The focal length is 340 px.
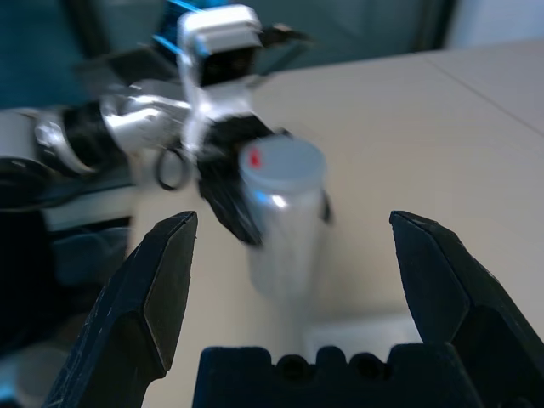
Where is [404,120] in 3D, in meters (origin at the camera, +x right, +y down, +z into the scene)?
(0.241, -0.139, 0.575)

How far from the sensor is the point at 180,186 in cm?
46.3

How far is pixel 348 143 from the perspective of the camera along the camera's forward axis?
52.9cm

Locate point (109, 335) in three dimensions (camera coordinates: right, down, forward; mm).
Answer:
(-32, 28, 70)

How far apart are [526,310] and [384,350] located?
0.140m

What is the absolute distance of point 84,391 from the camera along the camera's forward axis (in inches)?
2.40

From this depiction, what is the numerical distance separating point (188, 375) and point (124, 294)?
233 millimetres

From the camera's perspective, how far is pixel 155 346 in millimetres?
80

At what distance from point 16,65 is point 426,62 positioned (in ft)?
4.403

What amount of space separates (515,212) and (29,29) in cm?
142.6

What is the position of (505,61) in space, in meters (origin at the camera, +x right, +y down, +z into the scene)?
(0.549, -0.315, 0.752)

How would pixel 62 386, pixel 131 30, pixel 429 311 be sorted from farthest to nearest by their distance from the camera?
pixel 131 30 → pixel 429 311 → pixel 62 386

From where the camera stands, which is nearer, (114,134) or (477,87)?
(114,134)

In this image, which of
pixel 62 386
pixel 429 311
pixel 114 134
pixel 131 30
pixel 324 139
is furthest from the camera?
pixel 131 30

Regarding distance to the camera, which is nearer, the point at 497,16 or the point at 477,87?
the point at 477,87

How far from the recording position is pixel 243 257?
367 millimetres

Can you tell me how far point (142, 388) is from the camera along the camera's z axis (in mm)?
80

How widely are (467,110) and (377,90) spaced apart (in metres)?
0.169

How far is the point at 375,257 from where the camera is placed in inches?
14.06

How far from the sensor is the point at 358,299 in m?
0.321

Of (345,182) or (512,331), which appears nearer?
(512,331)

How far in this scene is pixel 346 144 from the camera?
1.729ft
